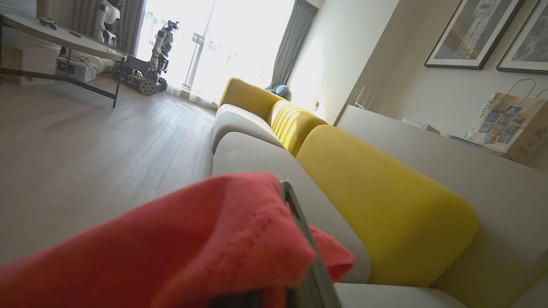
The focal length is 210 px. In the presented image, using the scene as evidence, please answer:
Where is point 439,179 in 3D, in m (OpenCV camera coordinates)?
(0.796, 0.121, 1.023)

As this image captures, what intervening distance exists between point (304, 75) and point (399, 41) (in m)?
1.48

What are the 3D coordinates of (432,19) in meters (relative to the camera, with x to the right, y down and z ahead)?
(1.426, -1.212, 1.879)

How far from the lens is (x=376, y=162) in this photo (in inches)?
42.14

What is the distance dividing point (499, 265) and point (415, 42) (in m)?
1.95

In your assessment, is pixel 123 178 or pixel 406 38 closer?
pixel 123 178

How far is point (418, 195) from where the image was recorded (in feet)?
2.68

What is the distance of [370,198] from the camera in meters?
0.98

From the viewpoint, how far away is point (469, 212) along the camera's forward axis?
771 mm

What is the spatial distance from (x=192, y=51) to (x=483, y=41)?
362.3 cm

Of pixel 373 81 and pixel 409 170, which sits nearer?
pixel 409 170

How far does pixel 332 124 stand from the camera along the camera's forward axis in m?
2.12

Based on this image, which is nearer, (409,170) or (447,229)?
(447,229)

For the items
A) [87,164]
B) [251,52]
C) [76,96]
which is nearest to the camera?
[87,164]

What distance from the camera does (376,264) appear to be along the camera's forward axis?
2.656ft

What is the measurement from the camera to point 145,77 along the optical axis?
9.684 feet

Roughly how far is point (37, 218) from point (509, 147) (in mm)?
1906

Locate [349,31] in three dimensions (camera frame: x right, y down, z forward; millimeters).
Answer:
(909, -1478, 2558)

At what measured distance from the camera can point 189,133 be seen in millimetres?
2242

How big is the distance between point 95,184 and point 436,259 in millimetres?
1517

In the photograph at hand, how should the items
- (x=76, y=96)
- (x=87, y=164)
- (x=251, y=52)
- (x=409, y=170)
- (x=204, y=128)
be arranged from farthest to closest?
(x=251, y=52) > (x=204, y=128) > (x=76, y=96) > (x=87, y=164) > (x=409, y=170)

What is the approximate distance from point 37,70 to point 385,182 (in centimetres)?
269.1

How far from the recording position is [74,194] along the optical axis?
937 millimetres
